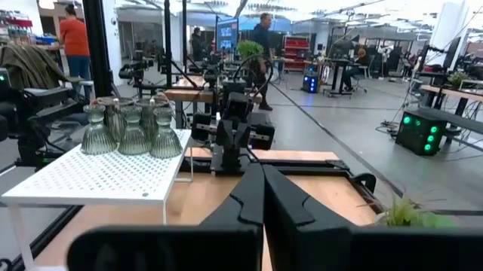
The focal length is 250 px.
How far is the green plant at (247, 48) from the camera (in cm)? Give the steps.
True size ≈ 19.9 cm
Endpoints: (238, 51), (260, 44)
Apparent size = √((260 - 238)² + (51 - 44)²) = 23 px
Distance from the camera = focal length · true size / apparent size = 250 · 19.9 / 23 = 216.3 cm
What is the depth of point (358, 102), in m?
5.372
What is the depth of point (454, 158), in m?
3.052
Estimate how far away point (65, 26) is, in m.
3.077
